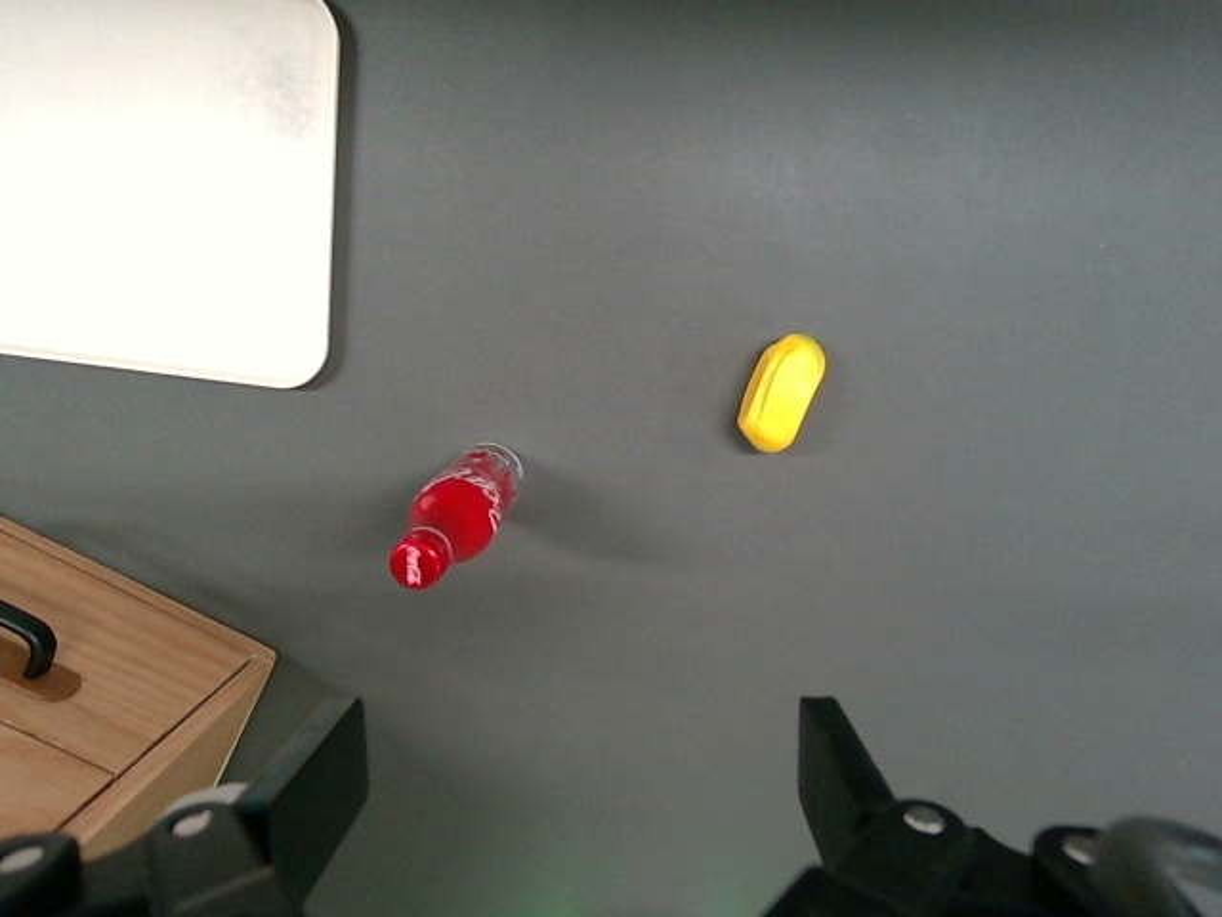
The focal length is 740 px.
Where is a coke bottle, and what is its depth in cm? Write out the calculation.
Location: (461, 507)
Edges: (424, 486), (485, 546)
Size in pixels = sqrt((485 - 424)**2 + (546 - 486)**2) = 86 px
Actual size ~ 5.0 cm
Distance from the camera = focal length * actual size / size in pixels = 740 * 5.0 / 86 = 43.0 cm
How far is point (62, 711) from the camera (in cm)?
43.3
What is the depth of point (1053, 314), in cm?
51.7
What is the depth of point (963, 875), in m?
0.087
